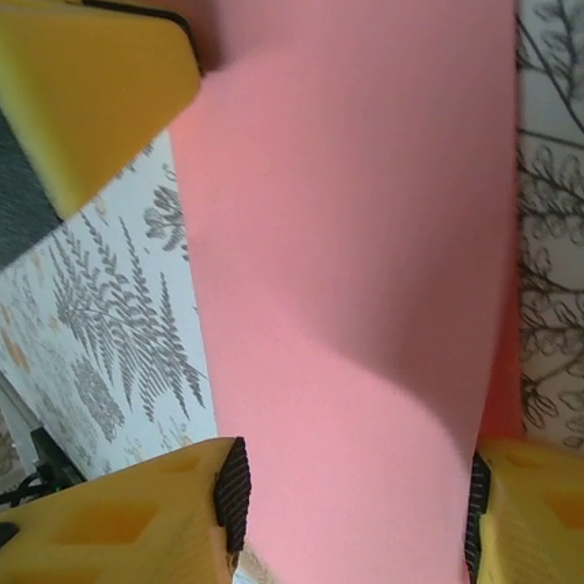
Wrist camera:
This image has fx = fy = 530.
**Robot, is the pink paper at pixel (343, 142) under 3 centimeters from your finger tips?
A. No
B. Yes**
A

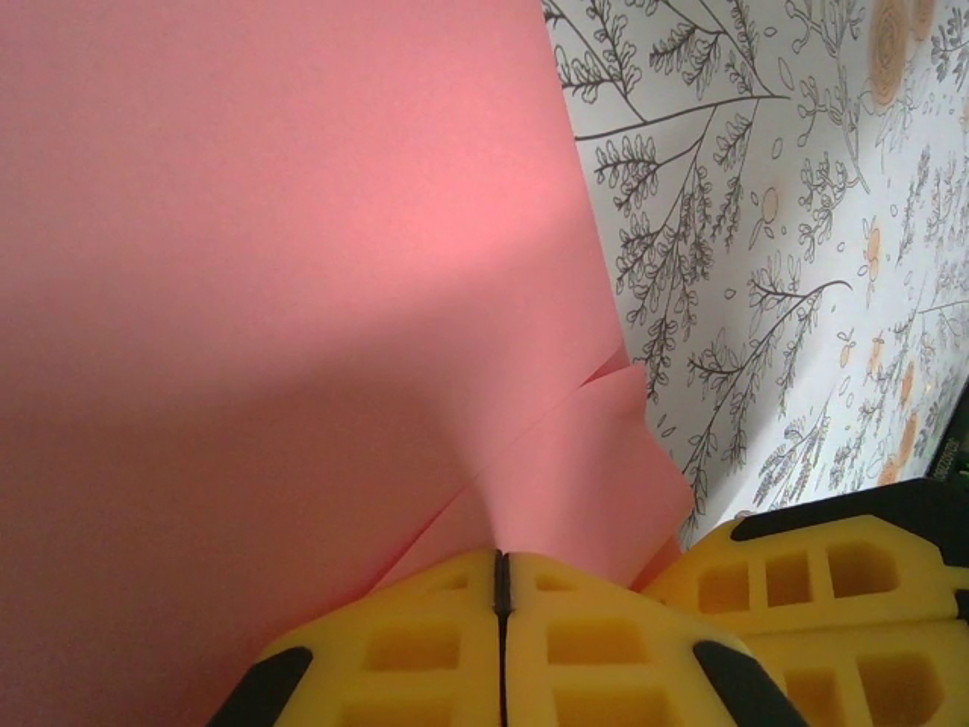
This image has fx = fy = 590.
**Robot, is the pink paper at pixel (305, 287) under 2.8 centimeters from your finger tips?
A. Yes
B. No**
B

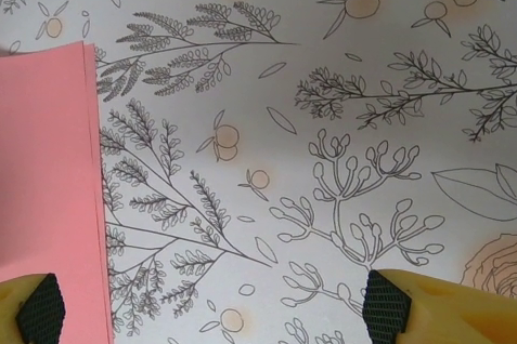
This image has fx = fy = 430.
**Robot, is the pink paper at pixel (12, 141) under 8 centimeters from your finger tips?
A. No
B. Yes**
A

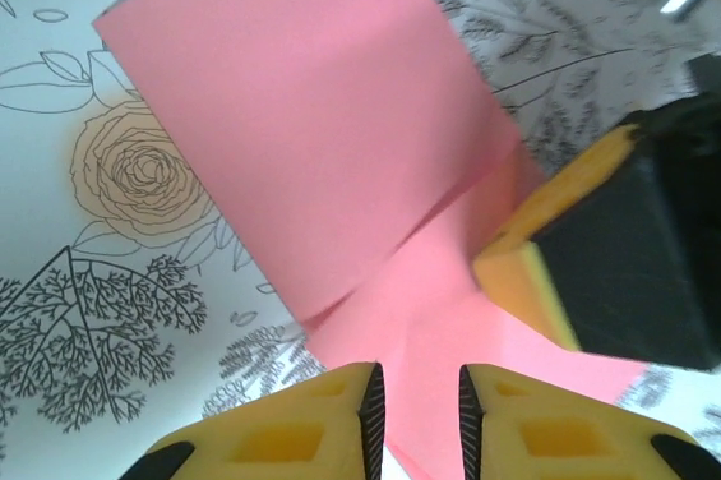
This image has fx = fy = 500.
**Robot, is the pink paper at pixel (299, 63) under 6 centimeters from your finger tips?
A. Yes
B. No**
B

